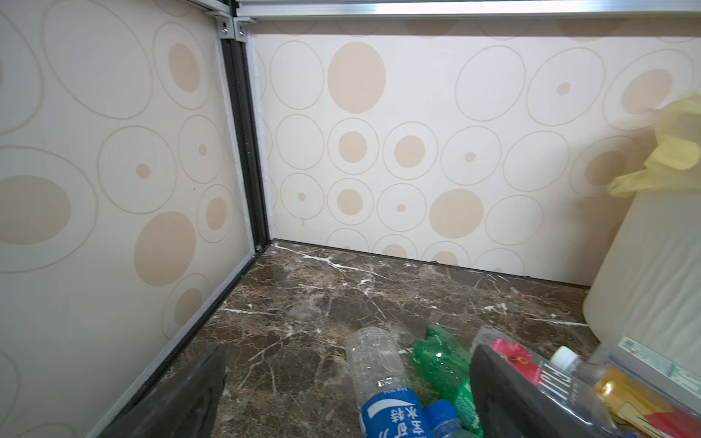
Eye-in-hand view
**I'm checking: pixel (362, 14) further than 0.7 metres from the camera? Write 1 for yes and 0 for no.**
0

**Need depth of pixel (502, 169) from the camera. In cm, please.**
Roughly 45.8 centimetres.

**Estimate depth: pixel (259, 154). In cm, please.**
53.0 centimetres from the camera.

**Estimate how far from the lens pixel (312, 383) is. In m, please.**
I'd say 0.306 metres.

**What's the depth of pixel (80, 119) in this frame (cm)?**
The depth is 24.7 centimetres.

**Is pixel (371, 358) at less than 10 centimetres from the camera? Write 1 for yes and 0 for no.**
0

